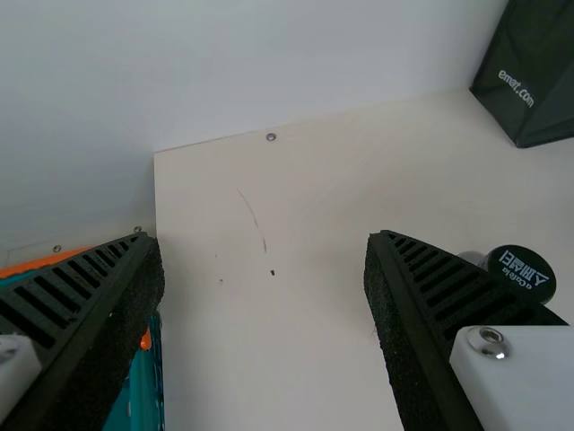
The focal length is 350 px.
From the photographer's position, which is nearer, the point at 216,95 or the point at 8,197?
the point at 216,95

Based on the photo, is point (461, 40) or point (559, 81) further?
point (461, 40)

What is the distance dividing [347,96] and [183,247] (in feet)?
0.997

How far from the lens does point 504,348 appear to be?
0.064 meters

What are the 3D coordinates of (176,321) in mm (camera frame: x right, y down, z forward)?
(-117, 118, 369)

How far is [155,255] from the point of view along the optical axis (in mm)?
115

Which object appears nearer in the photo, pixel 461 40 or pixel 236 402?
pixel 236 402

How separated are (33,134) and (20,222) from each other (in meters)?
0.195

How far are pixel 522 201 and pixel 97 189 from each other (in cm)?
58.6

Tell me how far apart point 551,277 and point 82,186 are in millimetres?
563

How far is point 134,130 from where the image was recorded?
1.512 ft

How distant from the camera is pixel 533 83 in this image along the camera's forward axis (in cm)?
42.4

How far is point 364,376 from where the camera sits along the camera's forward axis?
33.0 centimetres

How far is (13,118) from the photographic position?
0.409 metres

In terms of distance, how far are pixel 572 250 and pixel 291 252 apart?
31.1 cm

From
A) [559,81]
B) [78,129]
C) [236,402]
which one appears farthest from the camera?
[78,129]

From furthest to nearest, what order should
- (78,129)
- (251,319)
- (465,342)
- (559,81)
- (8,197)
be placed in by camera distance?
(8,197)
(78,129)
(559,81)
(251,319)
(465,342)

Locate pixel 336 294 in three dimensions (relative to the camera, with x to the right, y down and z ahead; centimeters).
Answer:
(5.3, 9.0, 37.4)

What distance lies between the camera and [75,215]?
564 millimetres

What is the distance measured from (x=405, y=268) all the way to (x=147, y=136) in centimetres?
45.1

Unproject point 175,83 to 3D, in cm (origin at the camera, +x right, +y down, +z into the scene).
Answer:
(-13.4, -15.1, 41.9)

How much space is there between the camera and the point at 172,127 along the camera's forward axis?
0.471 m

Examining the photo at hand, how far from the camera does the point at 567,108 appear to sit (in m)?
0.423
